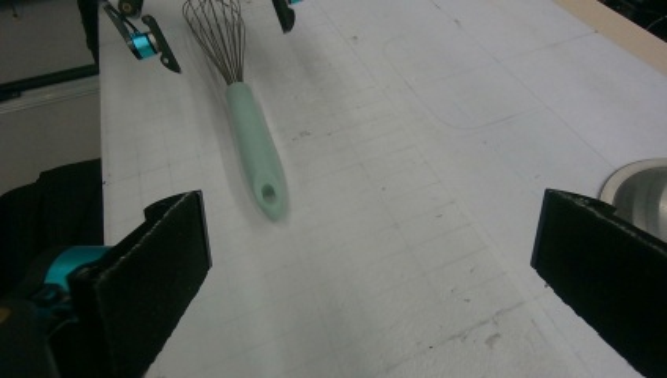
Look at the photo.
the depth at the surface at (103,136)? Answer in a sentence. I'd say 11.5 inches.
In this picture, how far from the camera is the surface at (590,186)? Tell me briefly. About 10.0 inches.
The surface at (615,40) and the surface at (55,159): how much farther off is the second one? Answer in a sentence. My estimate is 30.3 inches.
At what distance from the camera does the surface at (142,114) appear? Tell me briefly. Looks like 12.1 inches.
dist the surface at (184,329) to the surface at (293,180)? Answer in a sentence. The distance is about 4.9 inches.
